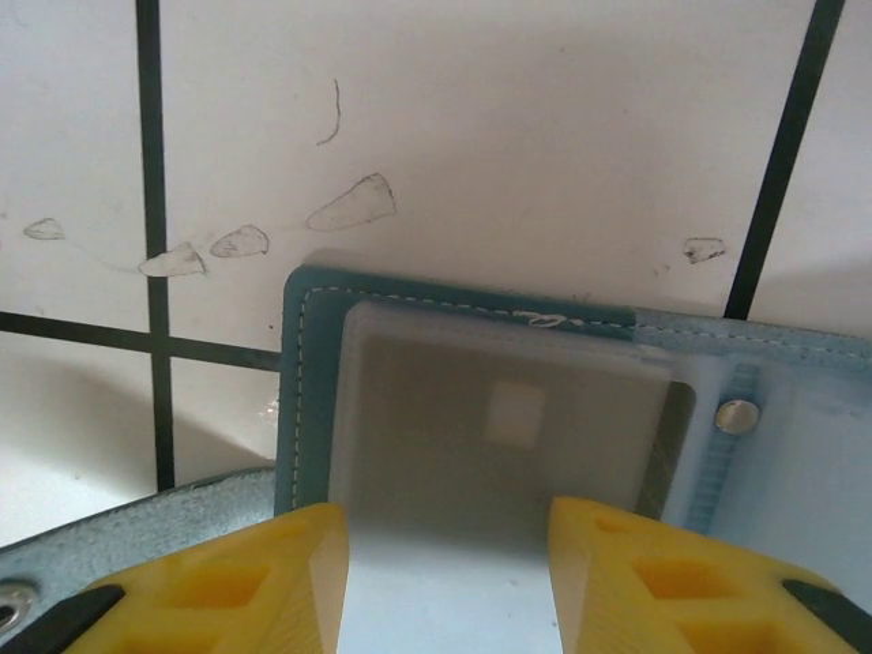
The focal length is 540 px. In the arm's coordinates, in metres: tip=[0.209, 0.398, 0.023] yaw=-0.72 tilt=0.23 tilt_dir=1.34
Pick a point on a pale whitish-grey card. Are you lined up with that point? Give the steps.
Pale whitish-grey card: at (504, 421)
Spot straight below the gripper: (448, 525)
Offset right in the image: about 0.011 m
Offset up in the image: about 0.020 m
Image right, in the arm's axes = (cos(yaw), sin(yaw)) = (cos(-0.72), sin(-0.72)) = (0.752, -0.659)
Image up, in the arm's axes = (-sin(yaw), cos(yaw)) = (0.659, 0.752)
Move = offset right * image right + offset up * image up = 0.011 * (0.752, -0.659) + 0.020 * (0.659, 0.752) = (0.021, 0.008) m
Goal = tip + move = (0.209, 0.398) + (0.021, 0.008) = (0.230, 0.406) m
Distance to move = sqrt(0.021^2 + 0.008^2) = 0.022 m
Lined up (within 0.02 m)? 0.022 >= 0.02, so no
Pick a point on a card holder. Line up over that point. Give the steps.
Card holder: at (307, 395)
Spot straight below the gripper: (448, 525)
Offset right in the image: about -0.024 m
Offset up in the image: about 0.023 m
Image right, in the arm's axes = (cos(yaw), sin(yaw)) = (cos(-0.72), sin(-0.72)) = (0.752, -0.659)
Image up, in the arm's axes = (-sin(yaw), cos(yaw)) = (0.659, 0.752)
Move = offset right * image right + offset up * image up = -0.024 * (0.752, -0.659) + 0.023 * (0.659, 0.752) = (-0.003, 0.033) m
Goal = tip + move = (0.209, 0.398) + (-0.003, 0.033) = (0.206, 0.431) m
Distance to move = sqrt((-0.003)^2 + 0.033^2) = 0.033 m
Lined up already (within 0.02 m)? 0.033 >= 0.02, so no
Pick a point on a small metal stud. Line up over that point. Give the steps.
Small metal stud: at (736, 416)
Spot straight below the gripper: (448, 525)
Offset right in the image: about 0.047 m
Offset up in the image: about 0.022 m
Image right, in the arm's axes = (cos(yaw), sin(yaw)) = (cos(-0.72), sin(-0.72)) = (0.752, -0.659)
Image up, in the arm's axes = (-sin(yaw), cos(yaw)) = (0.659, 0.752)
Move = offset right * image right + offset up * image up = 0.047 * (0.752, -0.659) + 0.022 * (0.659, 0.752) = (0.050, -0.014) m
Goal = tip + move = (0.209, 0.398) + (0.050, -0.014) = (0.259, 0.384) m
Distance to move = sqrt(0.050^2 + (-0.014)^2) = 0.052 m
Lined up already (within 0.02 m)? 0.052 >= 0.02, so no
